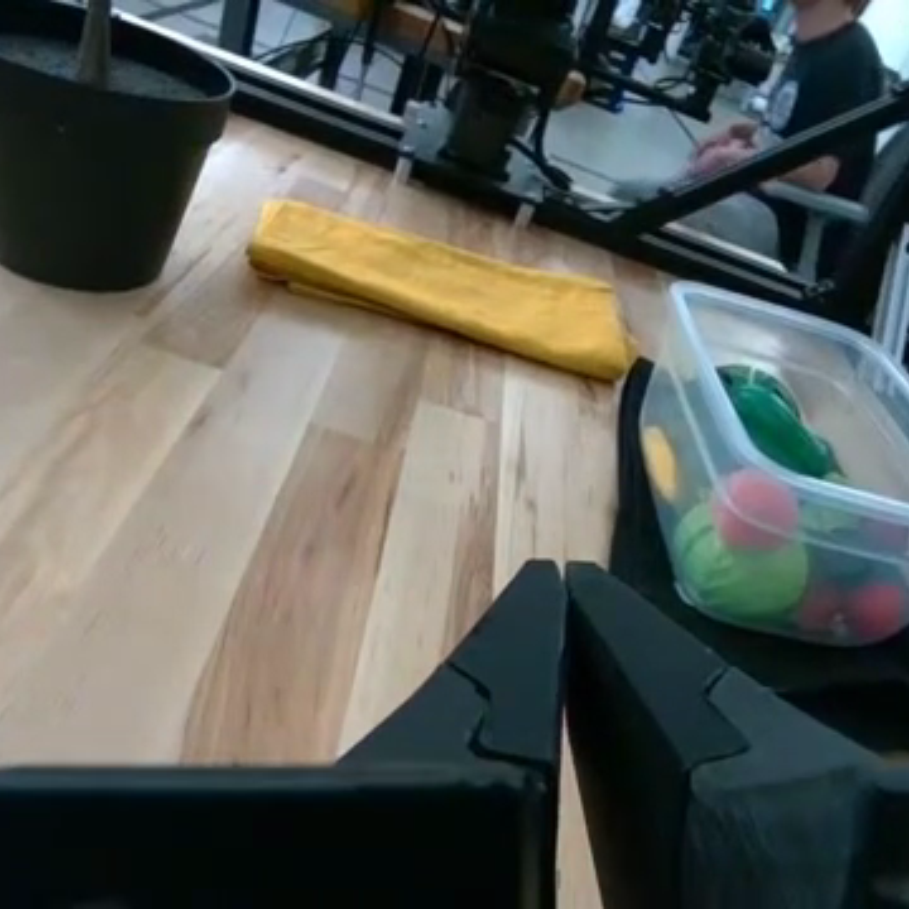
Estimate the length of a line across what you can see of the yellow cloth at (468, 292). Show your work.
Physical size ≈ 22.9 cm
Endpoints: (255, 232), (626, 338)
Apparent size = √((626 - 255)² + (338 - 232)²) = 386 px
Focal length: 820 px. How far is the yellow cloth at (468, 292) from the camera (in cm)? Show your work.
Depth = focal length · physical size / apparent size = 820 · 22.9 / 386 = 48.6 cm
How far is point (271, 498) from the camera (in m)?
0.31
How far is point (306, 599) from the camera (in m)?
0.28
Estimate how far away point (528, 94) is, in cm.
66.6
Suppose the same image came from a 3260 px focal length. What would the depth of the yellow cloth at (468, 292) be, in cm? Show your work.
Depth = focal length · physical size / apparent size = 3260 · 22.9 / 386 = 193.4 cm
